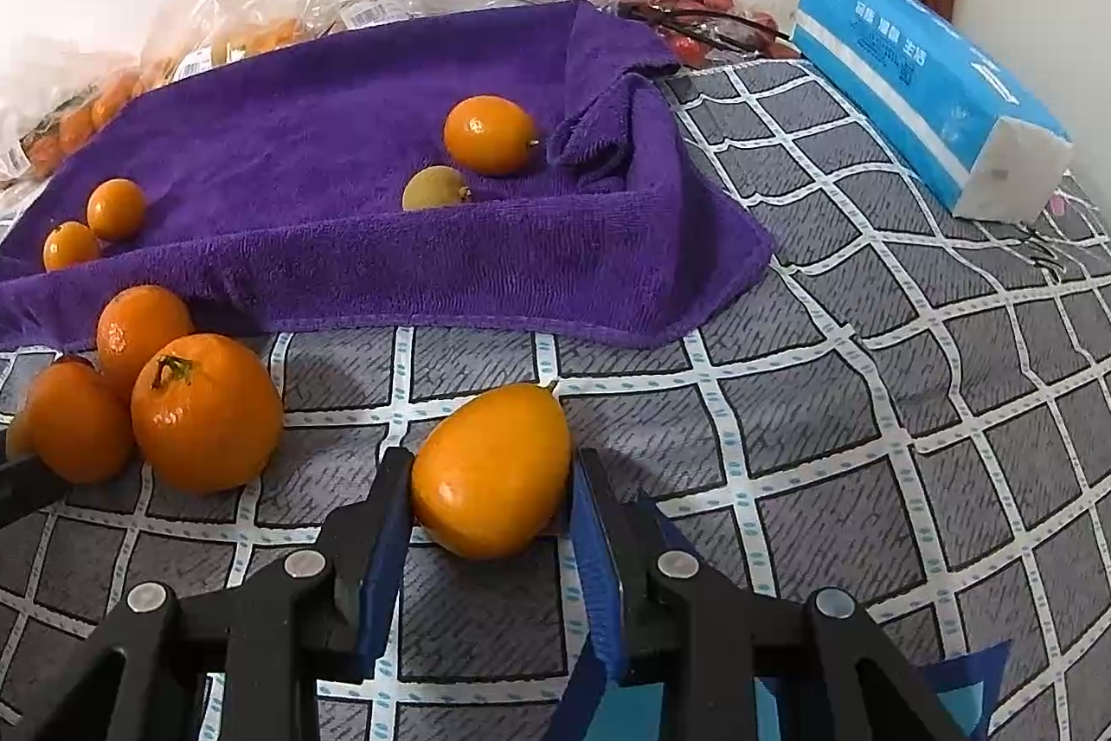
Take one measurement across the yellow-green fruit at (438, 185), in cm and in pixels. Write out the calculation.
Real span: about 2.2 cm
Opposite edges: (403, 190), (464, 182)
Span in pixels = sqrt((464 - 403)^2 + (190 - 182)^2) = 62 px
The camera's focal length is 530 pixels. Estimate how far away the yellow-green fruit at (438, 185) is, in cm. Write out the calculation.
Distance from the camera = focal length * real span / span in pixels = 530 * 2.2 / 62 = 18.8 cm
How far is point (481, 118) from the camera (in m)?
0.192
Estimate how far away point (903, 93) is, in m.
0.168
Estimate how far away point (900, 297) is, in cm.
13.2
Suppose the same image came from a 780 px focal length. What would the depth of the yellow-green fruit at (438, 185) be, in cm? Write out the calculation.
Distance from the camera = focal length * real span / span in pixels = 780 * 2.2 / 62 = 27.7 cm
